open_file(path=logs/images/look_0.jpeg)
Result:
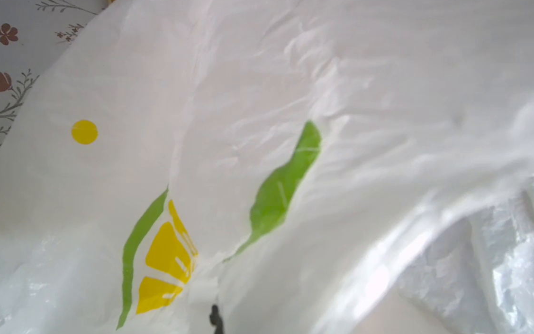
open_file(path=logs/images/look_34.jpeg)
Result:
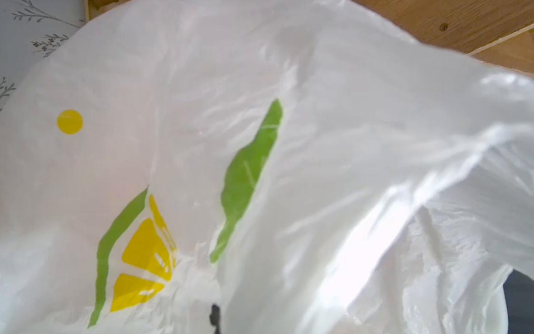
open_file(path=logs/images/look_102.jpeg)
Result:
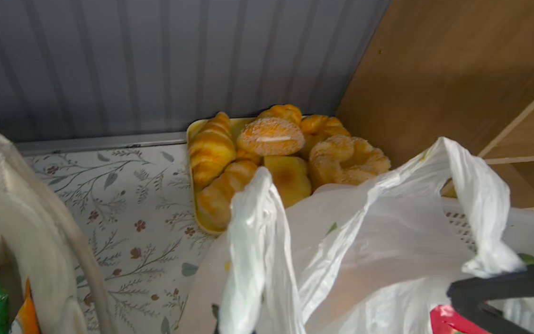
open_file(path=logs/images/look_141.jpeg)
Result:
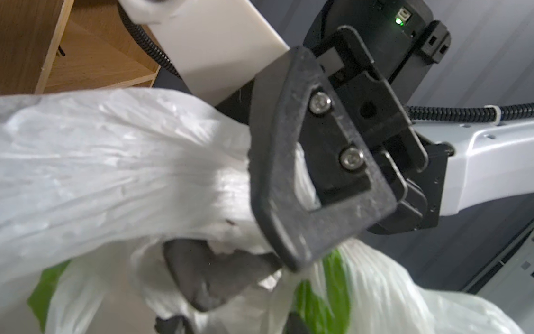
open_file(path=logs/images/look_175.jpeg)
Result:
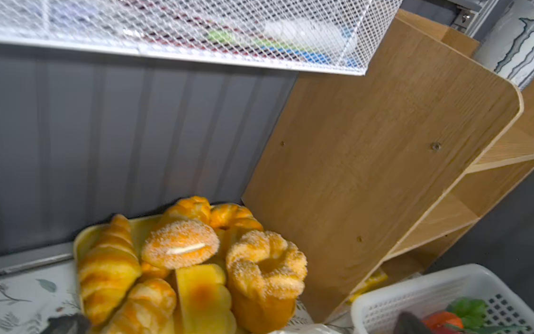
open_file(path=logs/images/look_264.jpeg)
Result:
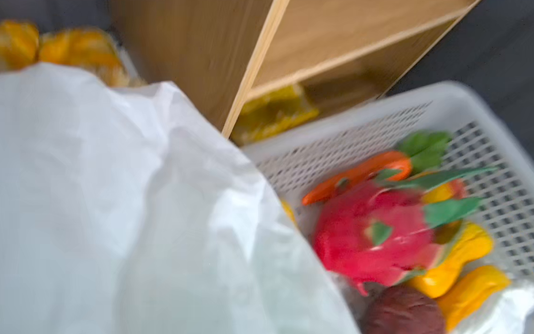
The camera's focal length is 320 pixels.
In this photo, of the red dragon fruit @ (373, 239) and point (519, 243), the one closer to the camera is the red dragon fruit @ (373, 239).
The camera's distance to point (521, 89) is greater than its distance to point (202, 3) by 21 cm.
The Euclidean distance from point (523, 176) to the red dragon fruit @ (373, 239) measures 21 cm.
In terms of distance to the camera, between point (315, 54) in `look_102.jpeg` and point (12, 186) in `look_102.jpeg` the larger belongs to point (315, 54) in `look_102.jpeg`.
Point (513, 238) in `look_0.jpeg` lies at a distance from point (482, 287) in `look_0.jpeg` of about 2 cm.
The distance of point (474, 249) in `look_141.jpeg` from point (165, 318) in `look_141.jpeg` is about 78 cm.
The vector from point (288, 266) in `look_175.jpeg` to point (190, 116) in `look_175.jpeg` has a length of 25 cm.
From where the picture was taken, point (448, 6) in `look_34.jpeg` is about 35 cm away.
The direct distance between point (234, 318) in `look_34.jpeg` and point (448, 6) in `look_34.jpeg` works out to 39 cm.
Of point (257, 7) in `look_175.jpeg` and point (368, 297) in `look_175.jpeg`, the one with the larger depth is point (368, 297) in `look_175.jpeg`.
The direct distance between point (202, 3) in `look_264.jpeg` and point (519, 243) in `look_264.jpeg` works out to 41 cm.
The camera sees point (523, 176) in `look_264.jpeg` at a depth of 38 cm.
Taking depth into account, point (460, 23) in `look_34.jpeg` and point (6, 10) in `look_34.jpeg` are 44 cm apart.
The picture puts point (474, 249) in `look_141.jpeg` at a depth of 71 cm.
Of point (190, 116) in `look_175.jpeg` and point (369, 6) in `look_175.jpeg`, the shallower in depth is point (369, 6) in `look_175.jpeg`.
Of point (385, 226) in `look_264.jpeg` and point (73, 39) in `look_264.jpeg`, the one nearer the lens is point (385, 226) in `look_264.jpeg`.
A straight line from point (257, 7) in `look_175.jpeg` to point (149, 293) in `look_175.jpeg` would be 34 cm long.
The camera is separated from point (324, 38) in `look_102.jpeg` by 55 cm.
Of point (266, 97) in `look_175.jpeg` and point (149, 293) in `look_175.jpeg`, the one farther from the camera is point (266, 97) in `look_175.jpeg`.
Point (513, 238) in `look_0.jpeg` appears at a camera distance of 14 cm.
